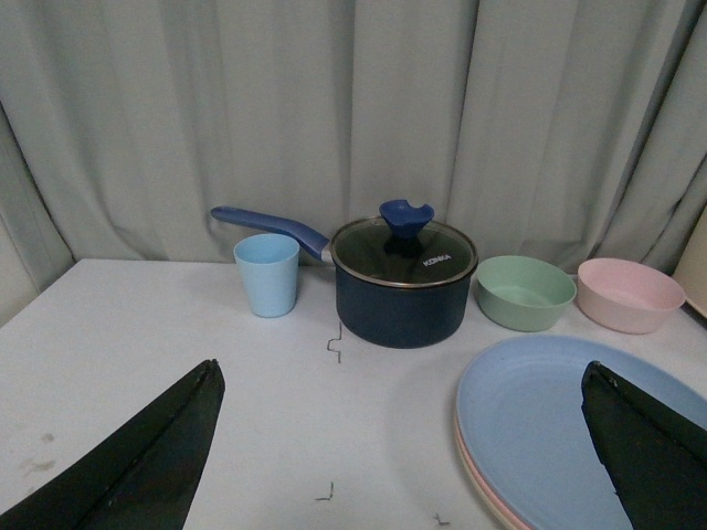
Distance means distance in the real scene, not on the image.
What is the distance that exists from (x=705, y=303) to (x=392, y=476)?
464 mm

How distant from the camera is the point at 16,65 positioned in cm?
47.8

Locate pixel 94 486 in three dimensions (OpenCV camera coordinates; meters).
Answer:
(-0.038, 0.031, 0.064)

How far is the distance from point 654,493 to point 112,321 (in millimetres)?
569

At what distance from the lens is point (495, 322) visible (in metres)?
0.541

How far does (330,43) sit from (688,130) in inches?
16.40

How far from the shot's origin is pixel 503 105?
0.488 meters

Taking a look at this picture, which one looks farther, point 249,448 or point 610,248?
point 610,248

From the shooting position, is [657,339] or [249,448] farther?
[657,339]

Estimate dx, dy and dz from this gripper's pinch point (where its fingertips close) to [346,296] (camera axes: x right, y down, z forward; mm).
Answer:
(-17, 7, 395)

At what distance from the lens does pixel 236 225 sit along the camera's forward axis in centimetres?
59.5

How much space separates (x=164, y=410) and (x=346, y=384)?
0.380 metres

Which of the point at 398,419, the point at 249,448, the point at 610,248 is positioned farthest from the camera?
the point at 610,248

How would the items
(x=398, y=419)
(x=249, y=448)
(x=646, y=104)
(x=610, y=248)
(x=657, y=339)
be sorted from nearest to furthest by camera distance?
(x=249, y=448) < (x=398, y=419) < (x=646, y=104) < (x=657, y=339) < (x=610, y=248)

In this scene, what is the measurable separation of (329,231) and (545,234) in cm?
29.4

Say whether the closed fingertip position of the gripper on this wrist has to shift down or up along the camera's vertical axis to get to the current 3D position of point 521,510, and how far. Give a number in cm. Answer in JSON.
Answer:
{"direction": "down", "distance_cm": 14.6}

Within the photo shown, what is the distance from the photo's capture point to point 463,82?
1.590 ft

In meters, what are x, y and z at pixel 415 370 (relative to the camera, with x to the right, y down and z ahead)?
(0.066, 0.105, 0.468)

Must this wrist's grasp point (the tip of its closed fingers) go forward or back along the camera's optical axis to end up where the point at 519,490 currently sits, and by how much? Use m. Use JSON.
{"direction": "forward", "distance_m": 0.236}

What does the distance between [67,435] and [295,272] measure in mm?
273

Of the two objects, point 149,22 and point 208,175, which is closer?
point 149,22

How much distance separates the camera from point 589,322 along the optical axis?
1.796ft

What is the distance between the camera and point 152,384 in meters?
0.446

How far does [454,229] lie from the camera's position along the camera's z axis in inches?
21.60

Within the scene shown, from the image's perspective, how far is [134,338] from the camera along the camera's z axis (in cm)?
50.6

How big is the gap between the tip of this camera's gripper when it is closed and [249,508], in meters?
0.296

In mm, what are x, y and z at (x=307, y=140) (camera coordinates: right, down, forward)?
(-55, -156, 525)
